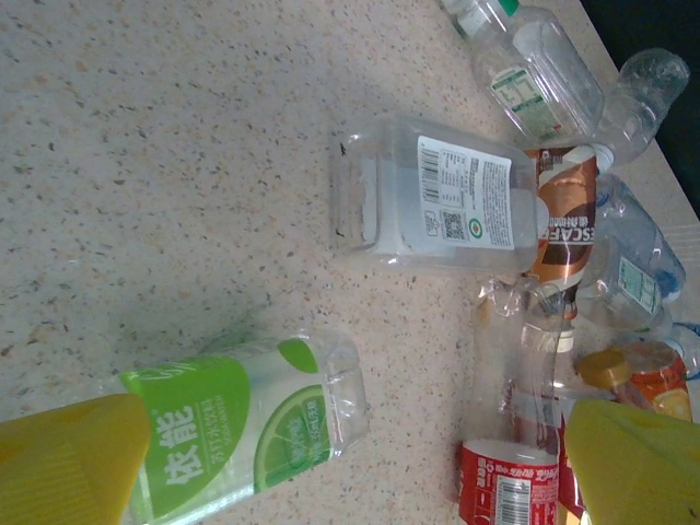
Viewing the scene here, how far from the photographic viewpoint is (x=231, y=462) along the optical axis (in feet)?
0.513

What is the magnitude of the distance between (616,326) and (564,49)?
0.257 metres

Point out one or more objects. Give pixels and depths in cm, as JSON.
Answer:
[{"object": "red-labelled bottle", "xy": [509, 481], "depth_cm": 25.7}, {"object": "white label", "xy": [438, 197], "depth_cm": 23.8}]

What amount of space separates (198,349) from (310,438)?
0.072 metres

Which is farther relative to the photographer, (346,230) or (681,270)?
(681,270)

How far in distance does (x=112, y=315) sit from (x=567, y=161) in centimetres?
31.2

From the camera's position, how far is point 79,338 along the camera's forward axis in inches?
7.07

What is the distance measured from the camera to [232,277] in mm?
220

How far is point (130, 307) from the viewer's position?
0.629 ft

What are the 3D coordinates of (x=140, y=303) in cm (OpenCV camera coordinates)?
(-9.6, 1.9, 19.4)

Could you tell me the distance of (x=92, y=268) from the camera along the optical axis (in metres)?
0.184

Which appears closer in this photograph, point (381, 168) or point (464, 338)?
point (381, 168)

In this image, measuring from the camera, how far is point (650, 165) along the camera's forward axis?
21.45 inches

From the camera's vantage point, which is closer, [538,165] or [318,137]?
[318,137]

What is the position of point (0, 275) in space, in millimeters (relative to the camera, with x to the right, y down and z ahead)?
(-138, 5, 166)

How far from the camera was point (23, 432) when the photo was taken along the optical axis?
0.073 metres

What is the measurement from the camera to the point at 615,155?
41.1 cm
